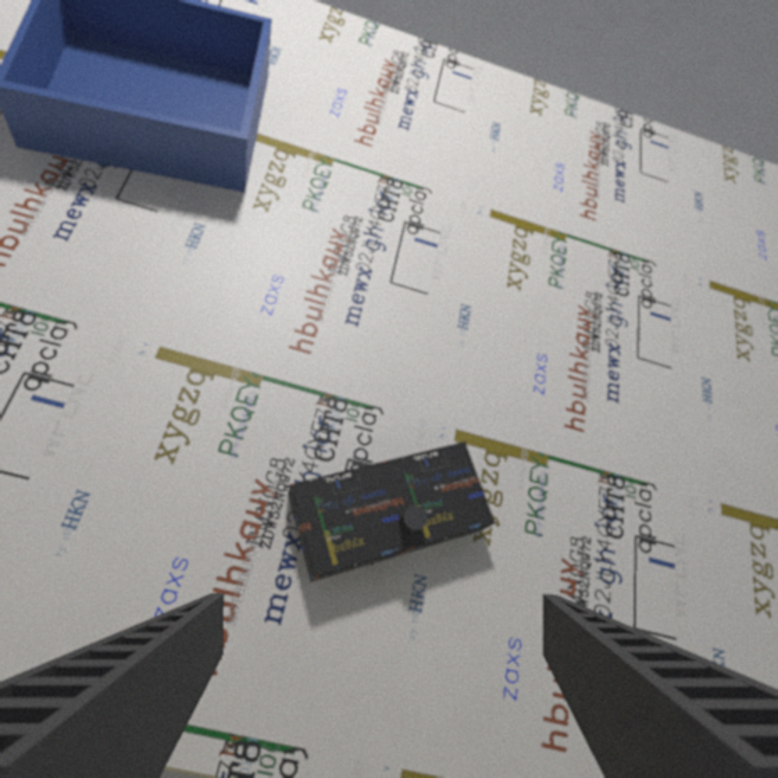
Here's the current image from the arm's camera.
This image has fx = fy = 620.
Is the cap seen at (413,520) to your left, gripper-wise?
no
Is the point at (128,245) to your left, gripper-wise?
yes
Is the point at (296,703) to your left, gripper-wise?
yes
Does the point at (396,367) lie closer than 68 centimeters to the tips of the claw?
yes
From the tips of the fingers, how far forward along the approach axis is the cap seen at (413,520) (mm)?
257
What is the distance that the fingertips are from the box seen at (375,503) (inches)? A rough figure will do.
11
